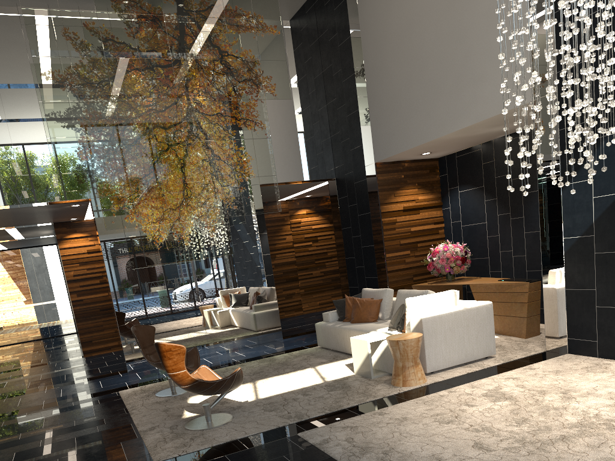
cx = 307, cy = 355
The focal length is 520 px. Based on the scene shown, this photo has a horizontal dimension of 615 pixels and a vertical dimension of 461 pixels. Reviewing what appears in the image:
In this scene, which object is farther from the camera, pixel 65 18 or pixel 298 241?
pixel 298 241

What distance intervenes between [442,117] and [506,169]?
1488 millimetres

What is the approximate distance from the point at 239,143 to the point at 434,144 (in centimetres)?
294

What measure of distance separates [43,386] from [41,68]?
15.2ft

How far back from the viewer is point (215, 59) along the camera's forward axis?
7663mm

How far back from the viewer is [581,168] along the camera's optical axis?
5.29 metres

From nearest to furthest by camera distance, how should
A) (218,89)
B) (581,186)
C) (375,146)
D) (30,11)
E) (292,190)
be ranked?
(581,186) < (30,11) < (218,89) < (375,146) < (292,190)

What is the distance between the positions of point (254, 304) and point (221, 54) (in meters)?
3.94

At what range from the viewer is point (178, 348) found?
4.73 meters

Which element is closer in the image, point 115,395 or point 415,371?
point 415,371

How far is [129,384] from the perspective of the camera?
7.64m

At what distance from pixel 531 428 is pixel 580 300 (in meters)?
2.38

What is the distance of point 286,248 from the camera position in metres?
12.6

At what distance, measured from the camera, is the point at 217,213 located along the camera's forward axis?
7954 millimetres

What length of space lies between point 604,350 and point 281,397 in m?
3.49

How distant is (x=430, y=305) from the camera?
19.6 feet

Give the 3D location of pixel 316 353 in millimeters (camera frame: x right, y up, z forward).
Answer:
(142, 24, 7917)

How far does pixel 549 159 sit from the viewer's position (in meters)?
5.60

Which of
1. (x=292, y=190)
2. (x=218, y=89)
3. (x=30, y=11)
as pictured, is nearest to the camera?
(x=30, y=11)

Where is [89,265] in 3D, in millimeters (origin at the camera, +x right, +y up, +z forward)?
(-4552, 1874, 10798)

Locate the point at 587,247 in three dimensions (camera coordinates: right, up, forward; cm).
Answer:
(293, 113, 541)

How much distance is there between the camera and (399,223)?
8.84 m

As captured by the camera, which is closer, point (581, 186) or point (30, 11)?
point (581, 186)
